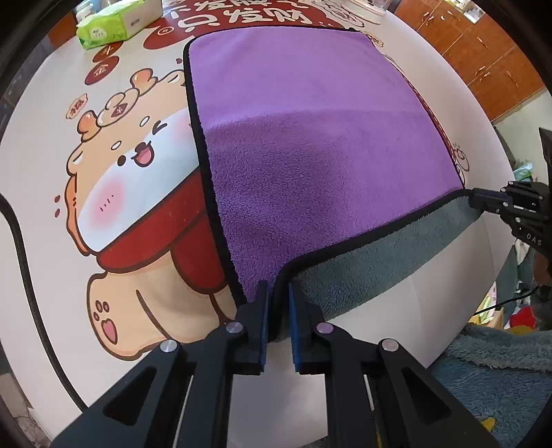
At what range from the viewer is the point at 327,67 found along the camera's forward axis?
17.7 cm

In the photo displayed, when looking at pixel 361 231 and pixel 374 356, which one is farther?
pixel 361 231

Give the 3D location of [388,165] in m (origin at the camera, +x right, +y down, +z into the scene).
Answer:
(0.103, -0.061, 0.164)

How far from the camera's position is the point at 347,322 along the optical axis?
139 mm

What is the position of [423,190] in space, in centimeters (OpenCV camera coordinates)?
(14.6, -4.2, 16.7)

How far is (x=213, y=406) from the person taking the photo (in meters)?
0.041

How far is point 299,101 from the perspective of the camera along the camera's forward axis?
160 millimetres

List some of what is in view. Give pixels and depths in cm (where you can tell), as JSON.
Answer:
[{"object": "green tissue pack", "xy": [115, 24]}, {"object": "towel", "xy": [310, 145], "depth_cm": 15.3}]

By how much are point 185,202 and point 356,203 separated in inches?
4.86

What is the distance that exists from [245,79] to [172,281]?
0.180 m

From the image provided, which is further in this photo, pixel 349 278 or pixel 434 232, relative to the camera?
pixel 434 232

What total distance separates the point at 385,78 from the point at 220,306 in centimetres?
31.4

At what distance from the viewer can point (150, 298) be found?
0.121 m

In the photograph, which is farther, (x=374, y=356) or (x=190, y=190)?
(x=190, y=190)

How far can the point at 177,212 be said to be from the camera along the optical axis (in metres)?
0.133

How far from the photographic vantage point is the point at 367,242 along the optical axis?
140 millimetres

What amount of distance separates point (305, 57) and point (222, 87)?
0.109 meters

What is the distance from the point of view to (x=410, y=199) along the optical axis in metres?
0.161
